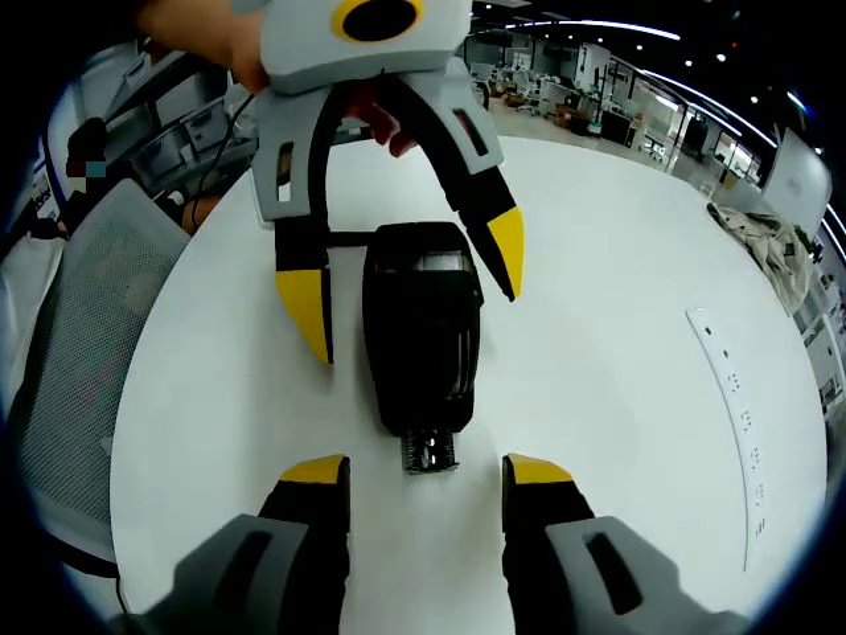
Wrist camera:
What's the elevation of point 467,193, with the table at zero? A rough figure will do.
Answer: It's 93 mm up.
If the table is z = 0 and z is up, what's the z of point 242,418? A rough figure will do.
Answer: It's 0 mm up.
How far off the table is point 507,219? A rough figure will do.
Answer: It's 80 mm up.
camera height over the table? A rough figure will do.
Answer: It's 151 mm up.
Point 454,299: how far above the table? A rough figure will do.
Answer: Its height is 79 mm.
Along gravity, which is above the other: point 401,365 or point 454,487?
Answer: Point 401,365 is higher.
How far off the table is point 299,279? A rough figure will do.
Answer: It's 73 mm up.
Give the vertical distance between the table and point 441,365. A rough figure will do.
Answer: It's 63 mm up.
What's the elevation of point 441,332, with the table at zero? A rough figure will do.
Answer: Its height is 73 mm.
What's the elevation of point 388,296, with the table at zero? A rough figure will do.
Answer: Its height is 79 mm.
